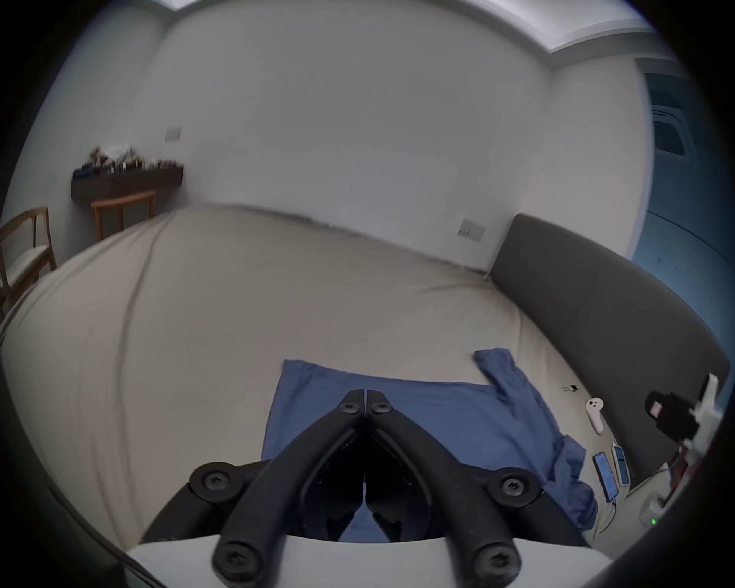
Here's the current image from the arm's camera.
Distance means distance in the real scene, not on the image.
How far is the point at <206, 168> away from the point at <361, 280>?
The distance of the point at <206, 168> from the point at <361, 280> is about 132.3 cm.

How much extra depth does the point at <361, 280> have over the point at <504, 412>?
Taking the point at <504, 412> as the reference, the point at <361, 280> is farther away by 35.8 cm.

Along the optical axis, what's the offset from the point at <437, 413> to the point at <206, 168>?
How much farther the point at <206, 168> is than the point at <437, 413> from the camera: 66.3 cm.

From this vantage point, how far off is the point at <488, 148>?
Relative to the camera, the point at <488, 148> sits at a depth of 99.3 cm.

how about the point at <474, 226>, is it farther than 300 cm from the camera
No.

the depth at the point at <257, 189>?
From where the picture was taken, the point at <257, 189> is about 110.9 cm away.

